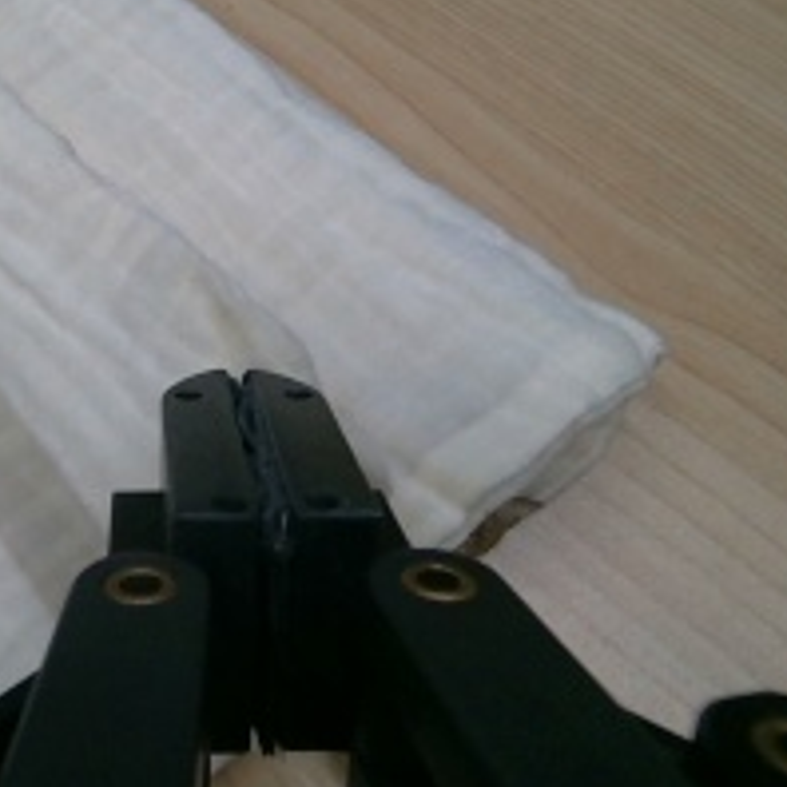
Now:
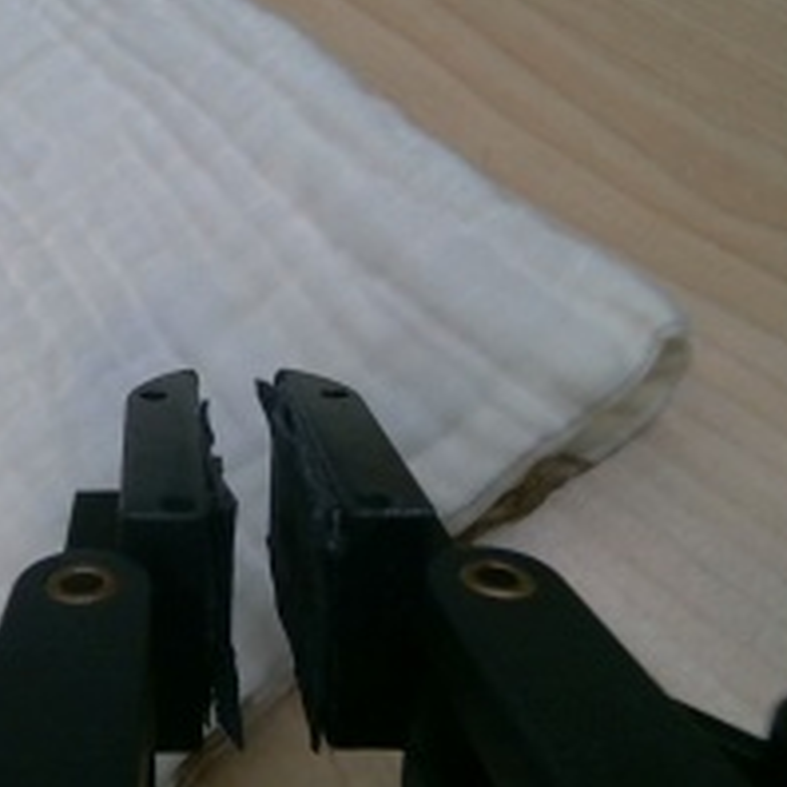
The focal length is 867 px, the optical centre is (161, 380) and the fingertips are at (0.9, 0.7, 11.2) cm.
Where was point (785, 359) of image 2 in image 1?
[683, 439]
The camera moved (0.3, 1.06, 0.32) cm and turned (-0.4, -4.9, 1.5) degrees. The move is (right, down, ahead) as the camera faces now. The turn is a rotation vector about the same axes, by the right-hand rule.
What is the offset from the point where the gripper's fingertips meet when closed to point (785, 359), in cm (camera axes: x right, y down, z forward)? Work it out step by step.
Match in image 1: (683, 439)
Lens distortion: small
Corrected for the turn = (683, 439) rotated by (0.4, 4.9, -1.5) degrees = (791, 421)
Shift in y = 421 - 359 = 62 px
Pixels from centre = 421 - 380 = 41 px
Depth = (focal length × move down - pixels from centre × move ahead) / shift = (867 × 1.06 - 41 × 0.32) / 62 = (919.02 - 13.12) / 62 = 905.9 / 62 = 14.6 cm
Right of the camera = (x - centre x) × depth / focal length = (785 - 161) × 14.6 / 867 = 10.5 cm
Down from the camera = (y - centre y) × depth / focal length = (359 - 380) × 14.6 / 867 = -0.4 cm
From the fingertips = (right, down, depth) - fingertips = (10.5, -0.4, 14.6) - (0.9, 0.7, 11.2) = (9.6, -1.1, 3.4) cm
Between the fingers? no
